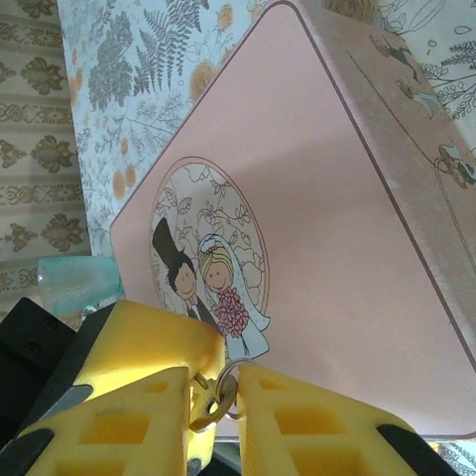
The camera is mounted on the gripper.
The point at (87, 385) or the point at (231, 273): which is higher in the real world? the point at (87, 385)
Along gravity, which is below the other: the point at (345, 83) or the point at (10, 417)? the point at (345, 83)
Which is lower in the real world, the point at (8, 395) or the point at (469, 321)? the point at (469, 321)
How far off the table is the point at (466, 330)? around 3.3 inches
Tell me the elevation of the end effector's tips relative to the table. around 6.3 inches
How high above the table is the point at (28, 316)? around 7.1 inches
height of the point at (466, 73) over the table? around 0.0 inches
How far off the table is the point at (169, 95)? around 0.0 inches
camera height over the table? around 8.3 inches
